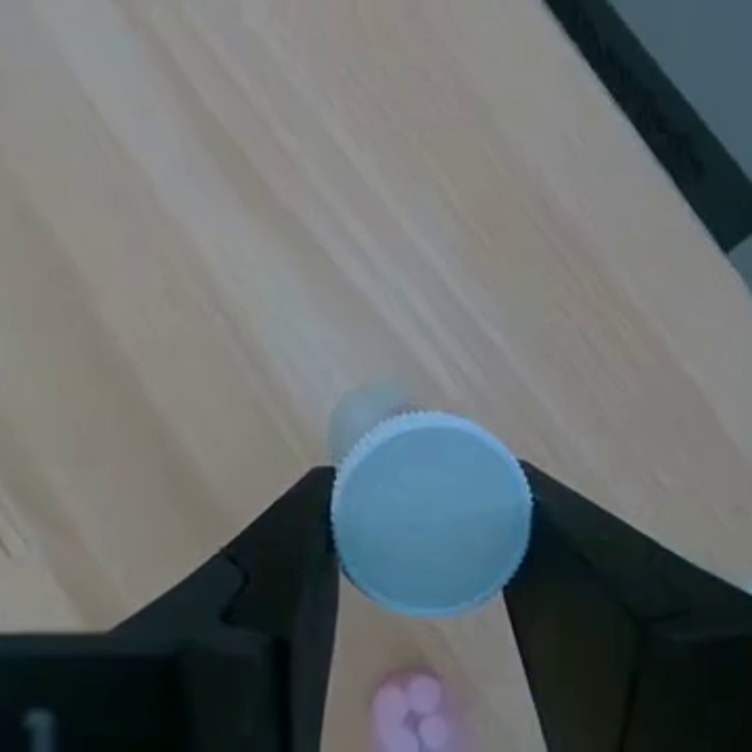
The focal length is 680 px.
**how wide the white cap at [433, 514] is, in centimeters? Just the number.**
2.5

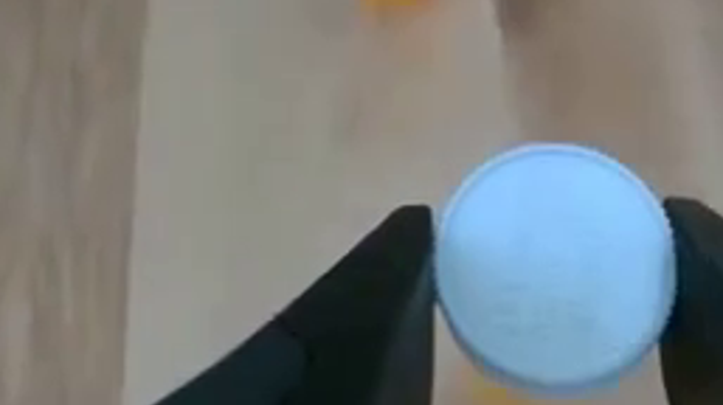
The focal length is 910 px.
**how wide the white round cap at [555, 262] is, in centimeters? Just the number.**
2.6

